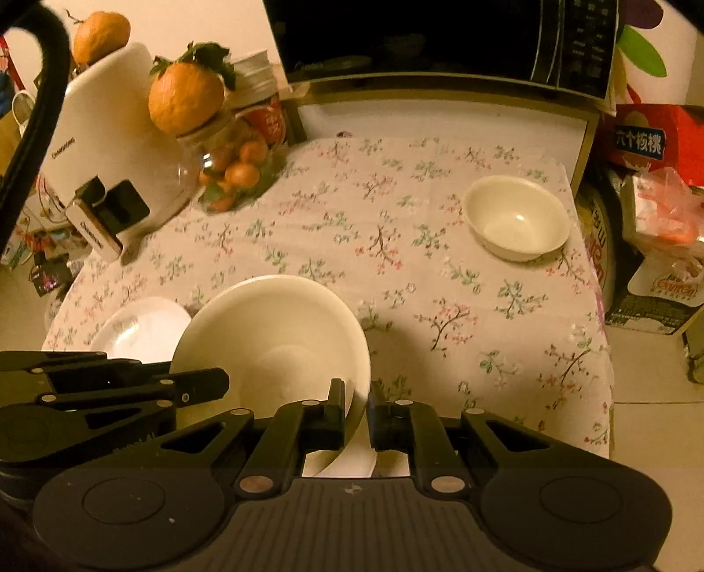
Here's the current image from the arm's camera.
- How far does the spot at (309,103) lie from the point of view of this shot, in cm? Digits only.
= 45.1
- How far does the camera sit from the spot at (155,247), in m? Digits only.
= 0.418
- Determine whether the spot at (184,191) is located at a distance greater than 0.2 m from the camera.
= yes
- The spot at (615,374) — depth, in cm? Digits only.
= 50.4
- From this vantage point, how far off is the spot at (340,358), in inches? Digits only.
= 6.6
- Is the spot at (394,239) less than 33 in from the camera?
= yes
